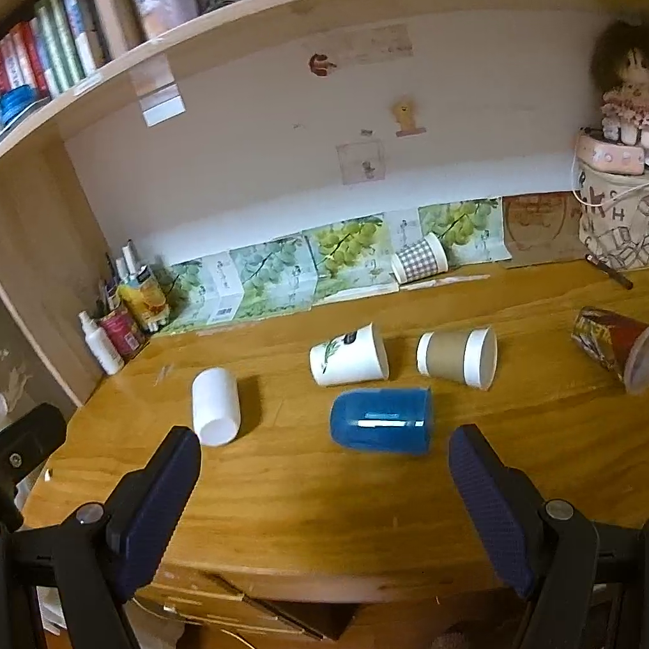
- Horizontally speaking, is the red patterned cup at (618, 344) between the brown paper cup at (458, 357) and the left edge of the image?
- no
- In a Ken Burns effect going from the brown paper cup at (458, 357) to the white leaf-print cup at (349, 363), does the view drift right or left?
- left
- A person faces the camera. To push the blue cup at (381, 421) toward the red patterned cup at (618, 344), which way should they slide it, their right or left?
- left
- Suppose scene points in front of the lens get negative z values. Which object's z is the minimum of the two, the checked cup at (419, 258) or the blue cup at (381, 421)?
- the checked cup
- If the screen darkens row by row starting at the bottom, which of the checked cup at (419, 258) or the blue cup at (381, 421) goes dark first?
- the blue cup
